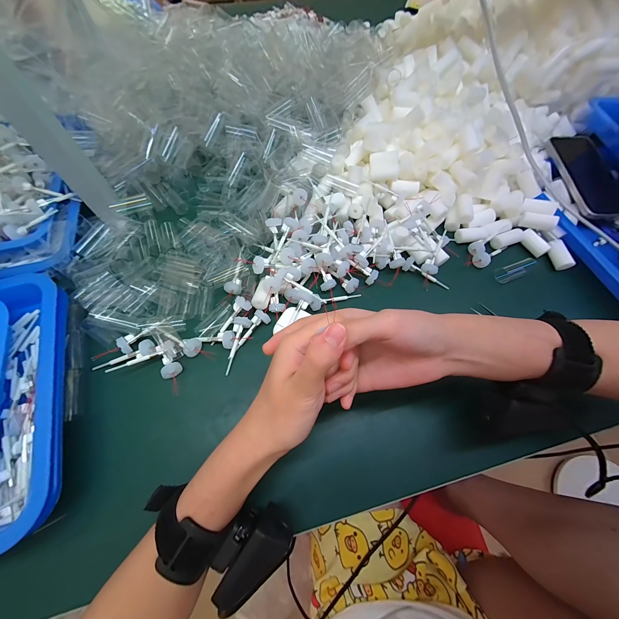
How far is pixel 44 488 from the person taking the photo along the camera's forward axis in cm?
21.8

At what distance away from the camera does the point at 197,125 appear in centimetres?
40.5

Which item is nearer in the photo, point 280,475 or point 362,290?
point 280,475

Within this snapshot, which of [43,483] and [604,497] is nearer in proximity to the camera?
[43,483]

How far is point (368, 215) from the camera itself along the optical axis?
378 mm

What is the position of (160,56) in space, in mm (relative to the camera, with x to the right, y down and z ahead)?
(-225, -382, 393)

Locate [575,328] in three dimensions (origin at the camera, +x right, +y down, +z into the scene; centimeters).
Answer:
(21.4, 1.5, 21.0)

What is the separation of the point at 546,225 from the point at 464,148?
160mm

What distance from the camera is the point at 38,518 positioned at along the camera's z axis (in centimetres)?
21.2

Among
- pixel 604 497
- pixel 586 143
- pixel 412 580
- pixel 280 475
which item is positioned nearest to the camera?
pixel 280 475

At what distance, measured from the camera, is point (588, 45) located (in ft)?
1.353

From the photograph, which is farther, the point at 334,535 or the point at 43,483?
the point at 334,535

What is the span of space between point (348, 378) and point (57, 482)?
0.272 meters

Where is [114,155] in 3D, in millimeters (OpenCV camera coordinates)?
(-279, -221, 372)

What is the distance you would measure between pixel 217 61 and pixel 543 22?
0.536 meters

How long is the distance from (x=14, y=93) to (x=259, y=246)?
26.4cm

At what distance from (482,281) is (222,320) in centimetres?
35.0

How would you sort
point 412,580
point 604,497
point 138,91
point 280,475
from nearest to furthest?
1. point 280,475
2. point 412,580
3. point 138,91
4. point 604,497

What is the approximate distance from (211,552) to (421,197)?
460mm

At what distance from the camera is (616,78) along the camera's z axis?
44.4cm

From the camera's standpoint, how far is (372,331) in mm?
172

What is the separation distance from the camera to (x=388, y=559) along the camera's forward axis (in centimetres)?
37.8

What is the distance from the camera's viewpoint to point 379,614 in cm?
33.7
